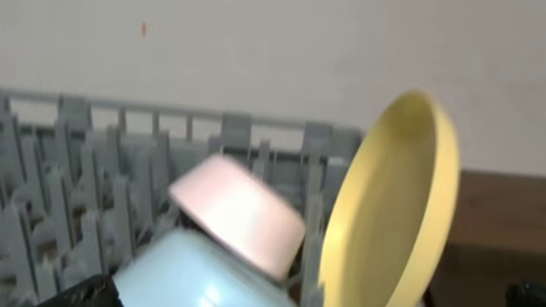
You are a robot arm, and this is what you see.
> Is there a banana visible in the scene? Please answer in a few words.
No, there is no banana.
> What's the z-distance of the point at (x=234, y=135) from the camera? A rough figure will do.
0.54 m
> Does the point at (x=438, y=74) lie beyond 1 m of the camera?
No
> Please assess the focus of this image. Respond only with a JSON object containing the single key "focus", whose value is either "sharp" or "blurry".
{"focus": "blurry"}
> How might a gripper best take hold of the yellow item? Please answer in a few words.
Pinch its exposed upper rim gently.
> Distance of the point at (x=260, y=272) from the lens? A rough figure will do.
0.31 m
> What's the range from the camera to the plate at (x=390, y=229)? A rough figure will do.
0.31 m
